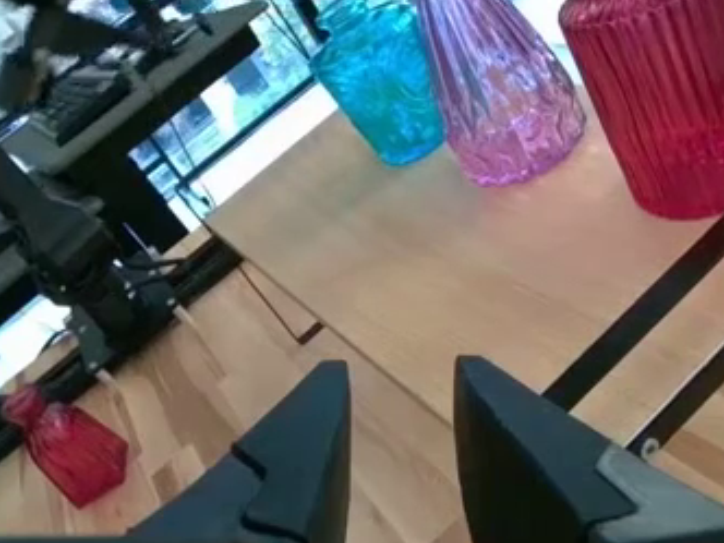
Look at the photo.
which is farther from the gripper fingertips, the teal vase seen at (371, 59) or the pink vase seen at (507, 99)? the teal vase
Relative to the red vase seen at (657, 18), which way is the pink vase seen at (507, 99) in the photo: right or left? left
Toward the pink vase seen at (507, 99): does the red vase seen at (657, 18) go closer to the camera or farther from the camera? farther
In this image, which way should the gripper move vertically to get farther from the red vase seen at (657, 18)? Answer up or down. down
